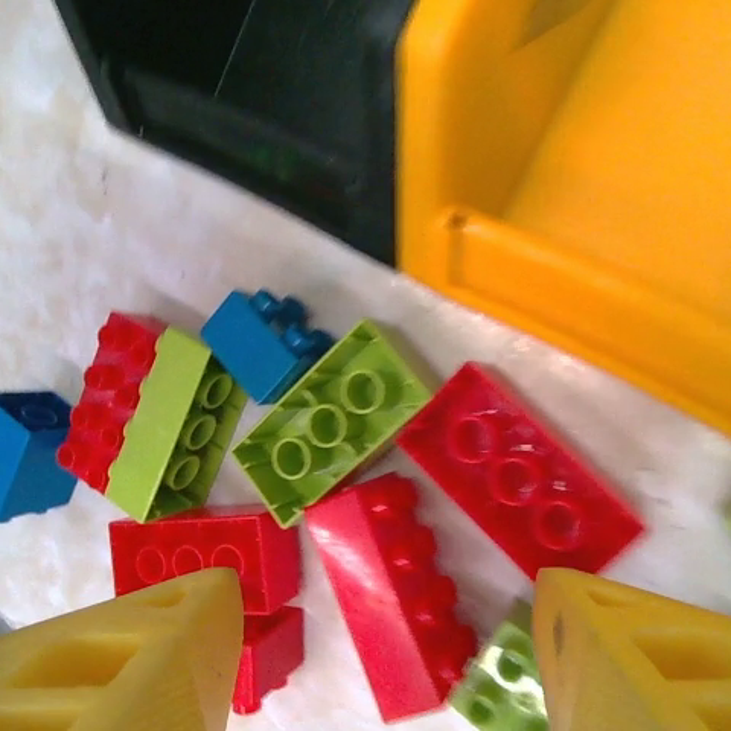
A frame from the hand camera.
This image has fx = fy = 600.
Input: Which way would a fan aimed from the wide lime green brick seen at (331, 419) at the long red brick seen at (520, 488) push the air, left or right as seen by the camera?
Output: right
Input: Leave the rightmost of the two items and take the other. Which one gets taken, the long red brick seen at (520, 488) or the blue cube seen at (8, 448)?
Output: the blue cube
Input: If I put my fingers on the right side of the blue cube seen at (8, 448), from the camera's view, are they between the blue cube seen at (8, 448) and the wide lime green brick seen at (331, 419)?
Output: yes
